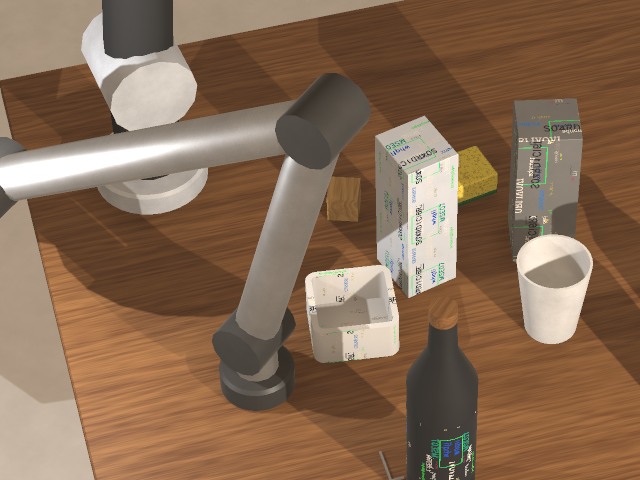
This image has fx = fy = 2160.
In this picture, how far from the camera is the bin seen at (x=352, y=314)? Somewhere near 2.59 m.
Guess how far the block seen at (x=344, y=199) is from the lens. 2.67 m or so.
Estimate the camera's range to the box seen at (x=544, y=170). Somewhere near 2.53 m.
Tell me the distance from the viewpoint to the cup seen at (x=553, y=286). It's roughly 2.57 m from the lens.
Under 2 m from the camera, point (x=180, y=101)? No.
How far from point (x=509, y=174) is the box seen at (x=544, y=170)? About 0.22 m apart.
Tell me the distance from the camera to point (x=238, y=397). It's roughly 2.48 m from the lens.
Which of point (x=477, y=245) and point (x=10, y=267) is the camera farther from? Point (x=10, y=267) is the farther one.
